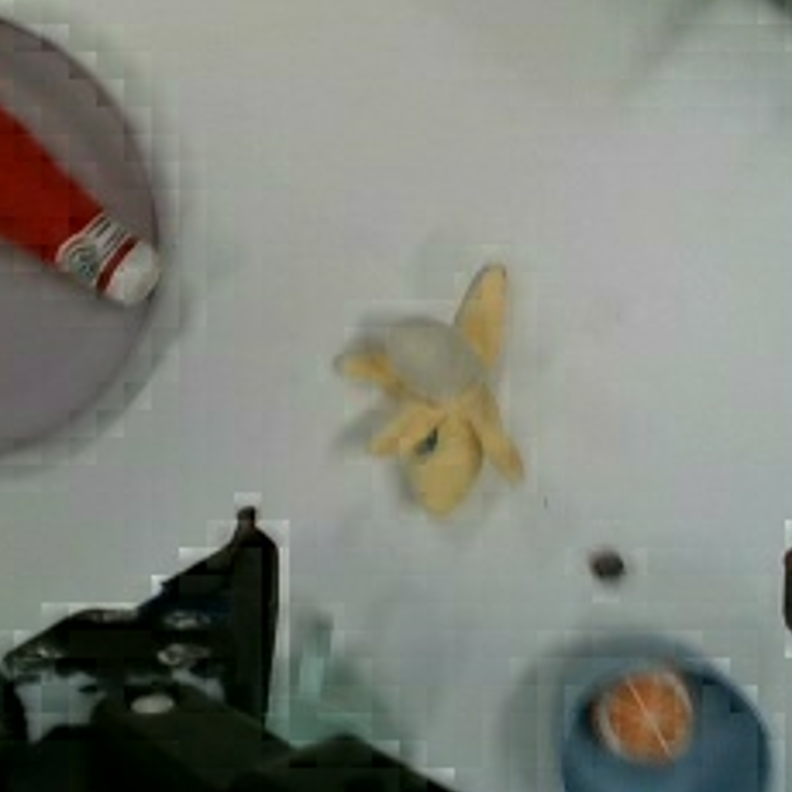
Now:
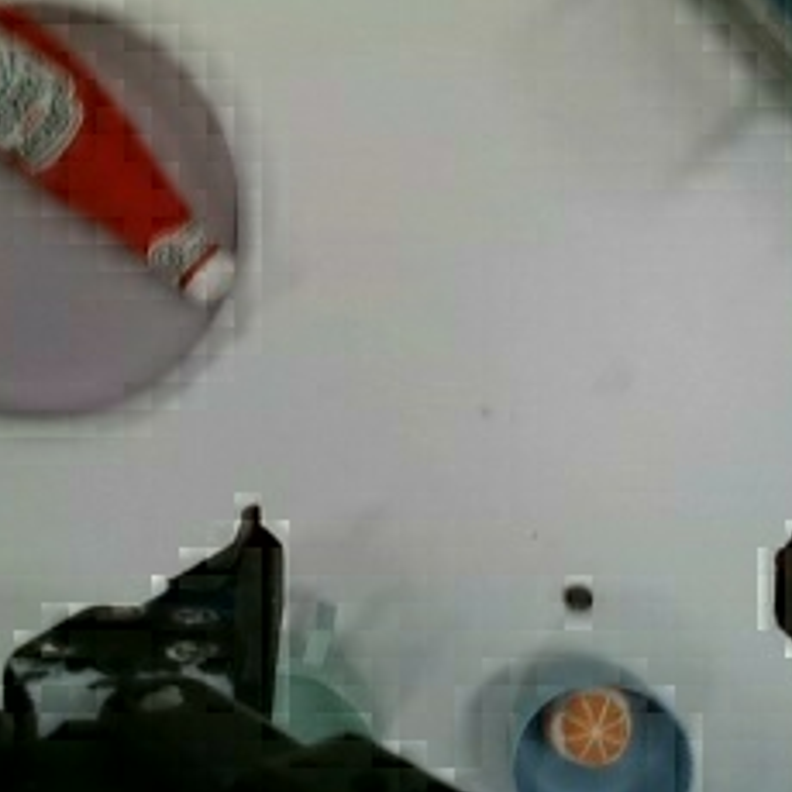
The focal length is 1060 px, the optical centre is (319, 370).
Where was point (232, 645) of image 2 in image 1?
on the gripper
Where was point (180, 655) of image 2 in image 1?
on the gripper
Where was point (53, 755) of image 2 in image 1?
on the gripper
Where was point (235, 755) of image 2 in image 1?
on the gripper
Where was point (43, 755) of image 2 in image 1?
on the gripper
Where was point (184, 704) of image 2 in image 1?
on the gripper
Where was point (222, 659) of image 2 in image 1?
on the gripper
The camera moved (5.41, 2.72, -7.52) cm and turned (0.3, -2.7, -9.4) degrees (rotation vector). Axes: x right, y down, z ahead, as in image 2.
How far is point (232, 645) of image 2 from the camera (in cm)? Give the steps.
In image 1: it moves with the camera, so can't triangulate
Depth: about 11.7 cm
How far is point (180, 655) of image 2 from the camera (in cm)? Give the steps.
In image 1: it moves with the camera, so can't triangulate
Depth: about 11.5 cm
